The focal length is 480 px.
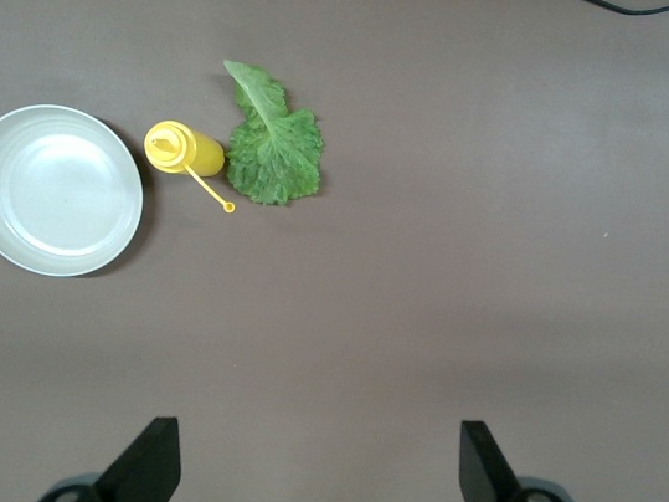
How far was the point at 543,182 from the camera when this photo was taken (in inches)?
23.65

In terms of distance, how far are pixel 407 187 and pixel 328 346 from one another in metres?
0.23

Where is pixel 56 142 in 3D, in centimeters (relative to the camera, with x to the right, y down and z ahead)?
(-32.8, -12.8, 58.0)

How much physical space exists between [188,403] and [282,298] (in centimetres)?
18.8

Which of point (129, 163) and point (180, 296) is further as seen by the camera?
point (180, 296)

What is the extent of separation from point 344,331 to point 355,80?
0.31 meters

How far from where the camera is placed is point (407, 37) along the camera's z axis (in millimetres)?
575

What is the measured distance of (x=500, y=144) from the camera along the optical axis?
59.4cm

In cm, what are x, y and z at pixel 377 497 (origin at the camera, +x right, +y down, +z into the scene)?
(6.0, 34.2, 65.8)

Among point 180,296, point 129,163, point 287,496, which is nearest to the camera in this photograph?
point 129,163

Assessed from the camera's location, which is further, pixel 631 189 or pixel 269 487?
pixel 269 487

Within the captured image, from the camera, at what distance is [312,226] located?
60.6cm

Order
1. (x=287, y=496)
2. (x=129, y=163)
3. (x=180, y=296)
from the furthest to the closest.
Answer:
1. (x=287, y=496)
2. (x=180, y=296)
3. (x=129, y=163)

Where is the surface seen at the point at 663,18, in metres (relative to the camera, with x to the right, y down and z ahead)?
(0.407, -0.289, 0.575)

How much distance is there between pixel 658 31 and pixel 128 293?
2.424 ft

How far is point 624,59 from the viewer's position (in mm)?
581

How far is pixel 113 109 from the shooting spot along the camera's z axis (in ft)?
1.91

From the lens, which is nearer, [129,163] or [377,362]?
[129,163]

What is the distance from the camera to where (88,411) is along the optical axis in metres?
0.63

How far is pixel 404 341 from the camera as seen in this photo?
2.056 feet

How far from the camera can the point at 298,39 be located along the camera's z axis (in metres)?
0.57

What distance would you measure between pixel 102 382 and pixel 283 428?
0.24m

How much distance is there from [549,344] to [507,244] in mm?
151
